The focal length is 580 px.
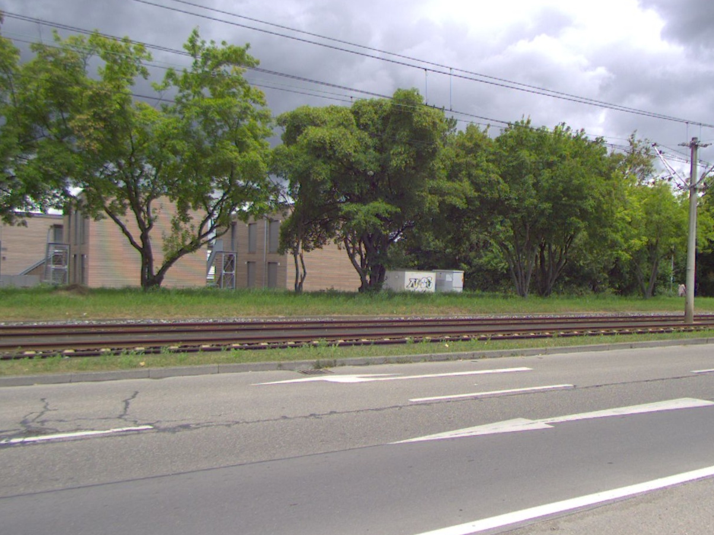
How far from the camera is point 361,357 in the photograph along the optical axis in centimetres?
1024

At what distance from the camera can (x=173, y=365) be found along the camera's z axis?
28.6 ft

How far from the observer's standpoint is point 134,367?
334 inches

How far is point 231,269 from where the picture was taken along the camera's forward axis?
48.5 m

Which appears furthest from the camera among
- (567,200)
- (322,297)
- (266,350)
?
(567,200)

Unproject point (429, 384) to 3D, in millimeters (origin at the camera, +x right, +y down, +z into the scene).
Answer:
(1015, 1572, 8114)

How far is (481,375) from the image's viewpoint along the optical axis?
8855 millimetres

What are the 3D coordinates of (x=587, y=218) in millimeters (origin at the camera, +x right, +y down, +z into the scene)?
(11949, -2431, 29826)

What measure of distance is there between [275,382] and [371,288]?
51.9ft

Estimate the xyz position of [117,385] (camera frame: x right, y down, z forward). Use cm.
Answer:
(-311, 148, 773)

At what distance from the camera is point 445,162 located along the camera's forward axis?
81.4 feet

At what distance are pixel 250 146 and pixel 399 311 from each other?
7462 millimetres

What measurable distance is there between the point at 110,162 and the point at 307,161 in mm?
6263

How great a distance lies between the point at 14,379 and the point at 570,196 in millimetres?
24032

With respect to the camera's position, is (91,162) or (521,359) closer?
(521,359)

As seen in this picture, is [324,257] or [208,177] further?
[324,257]

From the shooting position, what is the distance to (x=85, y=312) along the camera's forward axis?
53.4ft

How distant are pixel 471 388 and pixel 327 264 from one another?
34.2m

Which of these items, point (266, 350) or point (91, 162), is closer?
point (266, 350)

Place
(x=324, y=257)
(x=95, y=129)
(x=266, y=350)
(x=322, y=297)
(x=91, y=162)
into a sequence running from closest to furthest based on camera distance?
(x=266, y=350)
(x=95, y=129)
(x=91, y=162)
(x=322, y=297)
(x=324, y=257)

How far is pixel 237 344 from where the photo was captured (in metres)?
11.7

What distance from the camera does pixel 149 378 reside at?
27.0 feet

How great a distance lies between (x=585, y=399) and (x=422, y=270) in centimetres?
3853
